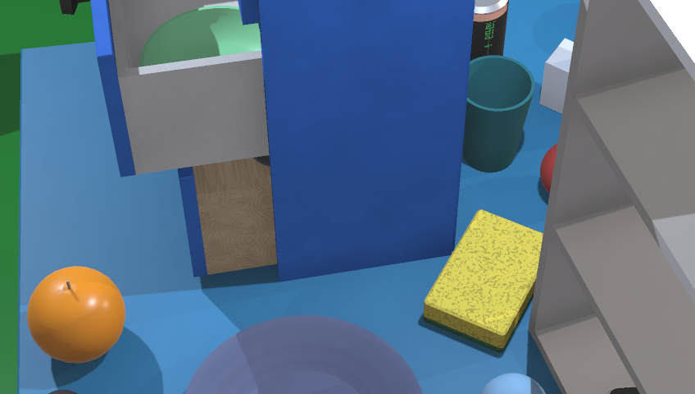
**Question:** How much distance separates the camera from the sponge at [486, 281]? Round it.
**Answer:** 120 cm

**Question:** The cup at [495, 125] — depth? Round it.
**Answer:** 125 cm

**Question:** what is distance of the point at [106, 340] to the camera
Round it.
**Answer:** 115 cm

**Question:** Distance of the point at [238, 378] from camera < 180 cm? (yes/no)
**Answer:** yes

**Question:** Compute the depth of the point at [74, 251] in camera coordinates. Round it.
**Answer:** 126 cm

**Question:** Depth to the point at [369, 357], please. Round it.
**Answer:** 117 cm

